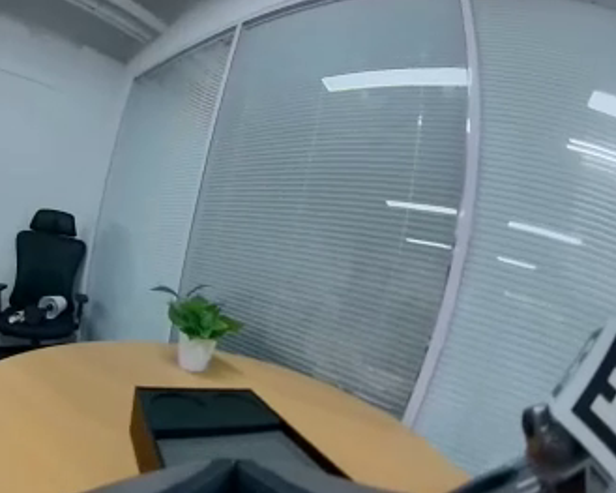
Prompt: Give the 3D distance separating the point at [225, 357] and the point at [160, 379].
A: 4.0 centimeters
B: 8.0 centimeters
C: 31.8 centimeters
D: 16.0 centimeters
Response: C: 31.8 centimeters

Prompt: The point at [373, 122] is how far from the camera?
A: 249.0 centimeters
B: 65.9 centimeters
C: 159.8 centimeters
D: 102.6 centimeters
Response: D: 102.6 centimeters

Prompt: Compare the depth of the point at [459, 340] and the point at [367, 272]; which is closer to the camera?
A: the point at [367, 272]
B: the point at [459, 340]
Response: B: the point at [459, 340]

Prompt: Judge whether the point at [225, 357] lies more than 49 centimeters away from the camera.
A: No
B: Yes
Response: B: Yes

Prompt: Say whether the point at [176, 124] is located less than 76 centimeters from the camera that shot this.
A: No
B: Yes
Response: A: No

